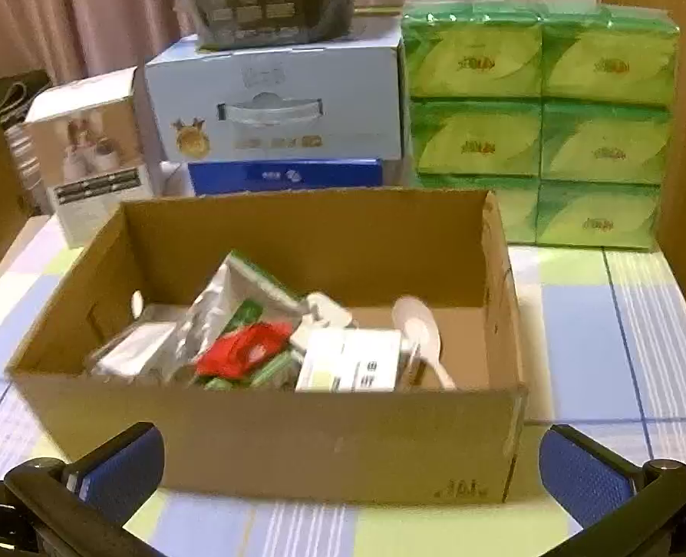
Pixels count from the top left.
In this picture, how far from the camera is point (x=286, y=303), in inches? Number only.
19.1

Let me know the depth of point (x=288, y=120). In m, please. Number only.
0.573

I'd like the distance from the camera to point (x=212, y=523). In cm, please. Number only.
37.4

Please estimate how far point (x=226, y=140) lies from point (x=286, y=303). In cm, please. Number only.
22.2

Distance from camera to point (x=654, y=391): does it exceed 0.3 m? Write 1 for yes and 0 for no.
1

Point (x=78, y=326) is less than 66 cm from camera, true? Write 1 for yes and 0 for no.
1

